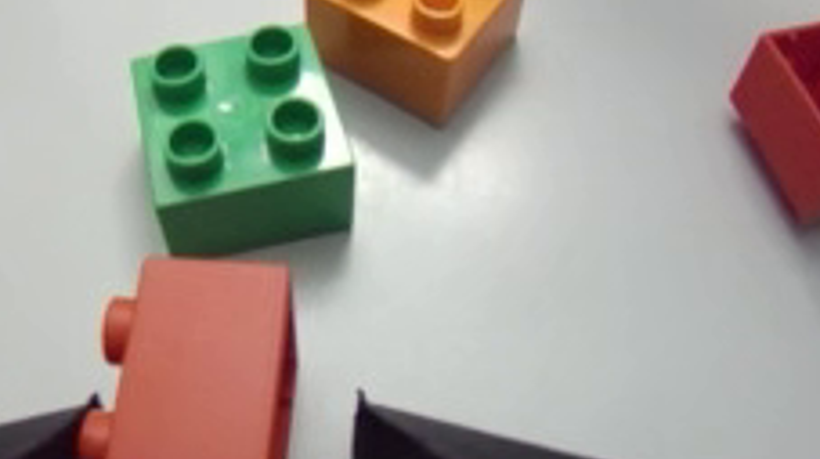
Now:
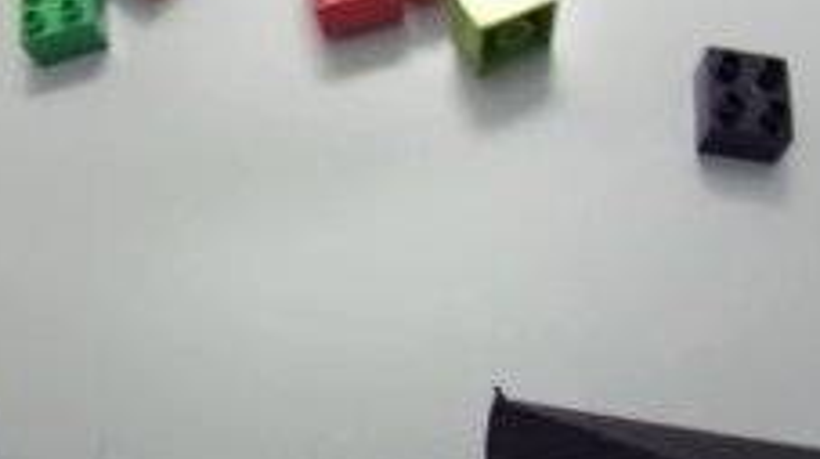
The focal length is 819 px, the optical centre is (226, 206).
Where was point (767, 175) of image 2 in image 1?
out of view
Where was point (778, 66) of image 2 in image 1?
out of view
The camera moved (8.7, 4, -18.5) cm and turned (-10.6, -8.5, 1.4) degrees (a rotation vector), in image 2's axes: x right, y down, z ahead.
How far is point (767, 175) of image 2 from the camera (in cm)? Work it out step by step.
Match in image 1: out of view, so can't triangulate
Depth by eye ≈ 23.4 cm
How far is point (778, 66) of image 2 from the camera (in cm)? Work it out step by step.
Match in image 1: out of view, so can't triangulate
Depth by eye ≈ 22.8 cm
